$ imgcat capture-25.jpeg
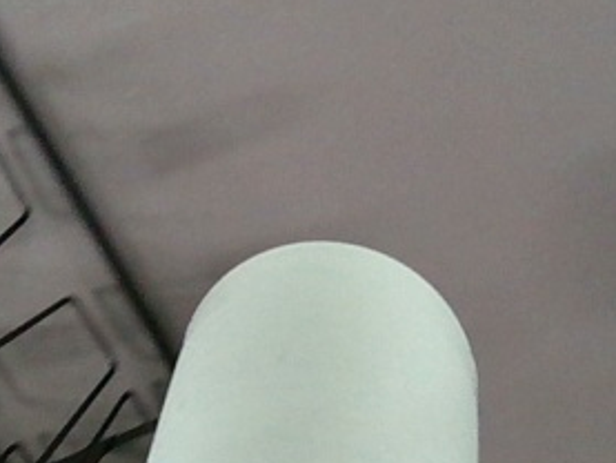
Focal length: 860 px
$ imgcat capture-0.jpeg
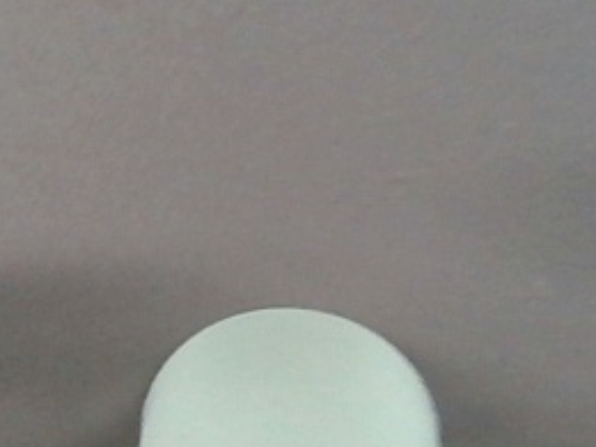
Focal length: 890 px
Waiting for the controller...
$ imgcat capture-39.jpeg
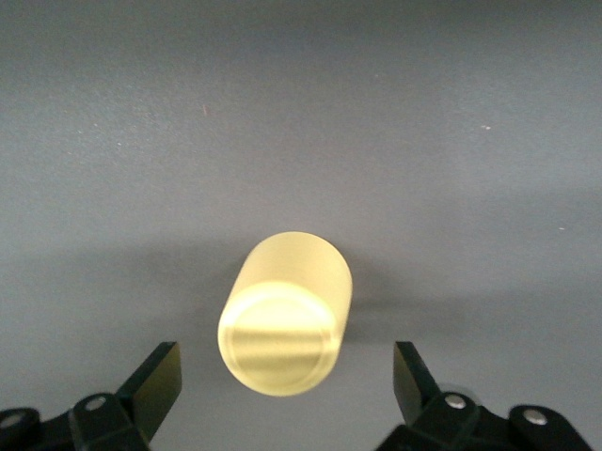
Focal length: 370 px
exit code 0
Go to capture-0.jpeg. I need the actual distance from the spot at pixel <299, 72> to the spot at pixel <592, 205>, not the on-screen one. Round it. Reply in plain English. Around 3 in, point to point.
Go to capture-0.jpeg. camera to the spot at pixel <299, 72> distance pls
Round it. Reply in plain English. Roughly 8 in.
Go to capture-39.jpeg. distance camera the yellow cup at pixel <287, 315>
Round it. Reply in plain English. That's 6 in.
